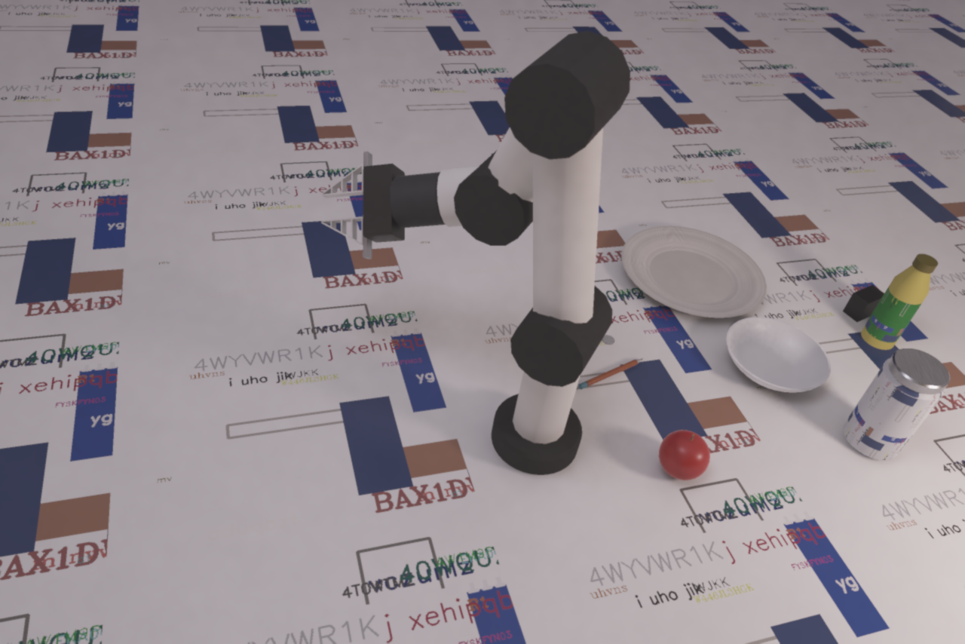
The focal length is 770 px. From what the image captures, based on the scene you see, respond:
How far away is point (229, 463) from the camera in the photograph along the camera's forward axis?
0.90m

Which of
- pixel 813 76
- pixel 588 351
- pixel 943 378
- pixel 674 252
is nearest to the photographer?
pixel 588 351

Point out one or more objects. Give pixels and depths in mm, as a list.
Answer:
- plate (693, 271): 1281 mm
- bowl (777, 354): 1151 mm

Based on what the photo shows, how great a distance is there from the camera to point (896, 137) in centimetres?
176.8

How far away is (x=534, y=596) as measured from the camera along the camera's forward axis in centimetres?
82.0

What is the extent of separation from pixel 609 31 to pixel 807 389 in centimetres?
130.9

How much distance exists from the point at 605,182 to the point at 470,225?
2.267 ft

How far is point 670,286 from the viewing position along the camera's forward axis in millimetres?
1243

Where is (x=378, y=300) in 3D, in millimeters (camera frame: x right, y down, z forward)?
(-154, -32, 1140)

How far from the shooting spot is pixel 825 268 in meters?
1.34

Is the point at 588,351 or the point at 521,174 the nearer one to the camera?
the point at 521,174

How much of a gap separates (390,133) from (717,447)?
0.87 m

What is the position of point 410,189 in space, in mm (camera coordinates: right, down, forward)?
(-79, -146, 855)

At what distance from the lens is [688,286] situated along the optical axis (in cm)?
125.0

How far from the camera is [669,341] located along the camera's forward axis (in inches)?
45.26

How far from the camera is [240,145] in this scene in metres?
1.41

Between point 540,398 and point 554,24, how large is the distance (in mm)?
1445

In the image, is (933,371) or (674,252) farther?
(674,252)
